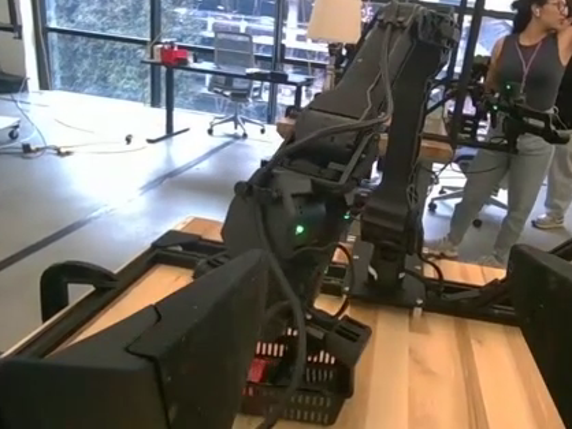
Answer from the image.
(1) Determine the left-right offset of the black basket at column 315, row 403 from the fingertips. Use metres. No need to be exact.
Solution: 0.05 to the left
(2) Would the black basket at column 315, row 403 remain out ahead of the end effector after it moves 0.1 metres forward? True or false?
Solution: true
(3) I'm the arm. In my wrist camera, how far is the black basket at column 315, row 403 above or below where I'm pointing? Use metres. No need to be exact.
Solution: 0.29 down
